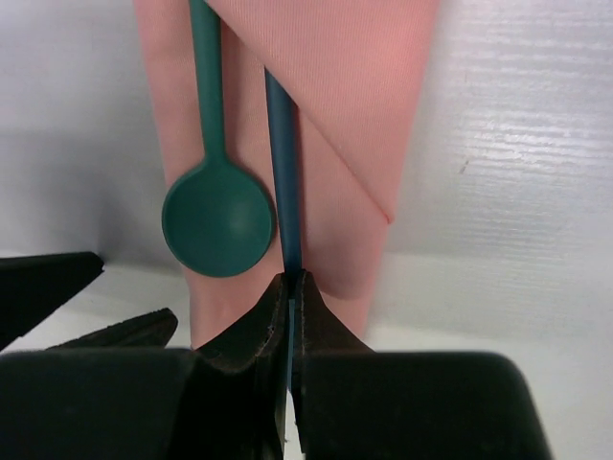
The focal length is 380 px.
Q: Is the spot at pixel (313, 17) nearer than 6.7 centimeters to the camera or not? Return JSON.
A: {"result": false}
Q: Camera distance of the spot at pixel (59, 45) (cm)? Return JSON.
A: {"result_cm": 13.5}
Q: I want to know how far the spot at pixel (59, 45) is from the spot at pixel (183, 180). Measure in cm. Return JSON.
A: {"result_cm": 6.5}
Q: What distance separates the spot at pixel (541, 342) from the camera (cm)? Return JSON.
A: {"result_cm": 16.9}
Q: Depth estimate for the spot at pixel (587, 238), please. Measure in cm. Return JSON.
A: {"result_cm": 13.6}
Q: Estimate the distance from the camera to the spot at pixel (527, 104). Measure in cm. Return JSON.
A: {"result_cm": 11.5}
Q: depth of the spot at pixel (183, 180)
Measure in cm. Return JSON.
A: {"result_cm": 14.1}
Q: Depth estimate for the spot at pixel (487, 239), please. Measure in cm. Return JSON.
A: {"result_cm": 14.5}
